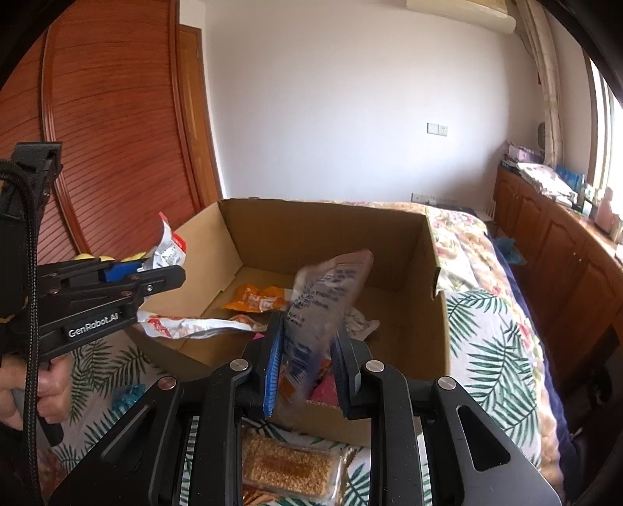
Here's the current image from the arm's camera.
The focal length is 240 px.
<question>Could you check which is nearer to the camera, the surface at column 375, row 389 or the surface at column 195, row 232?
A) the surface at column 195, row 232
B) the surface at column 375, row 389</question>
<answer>B) the surface at column 375, row 389</answer>
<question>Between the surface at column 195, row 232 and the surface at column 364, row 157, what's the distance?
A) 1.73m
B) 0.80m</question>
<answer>A) 1.73m</answer>
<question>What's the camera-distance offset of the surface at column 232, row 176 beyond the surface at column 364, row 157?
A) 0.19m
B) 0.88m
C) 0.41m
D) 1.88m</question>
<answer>C) 0.41m</answer>
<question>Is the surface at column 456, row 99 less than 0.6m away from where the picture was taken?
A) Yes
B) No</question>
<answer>B) No</answer>
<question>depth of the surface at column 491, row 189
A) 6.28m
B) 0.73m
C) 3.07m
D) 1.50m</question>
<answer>D) 1.50m</answer>
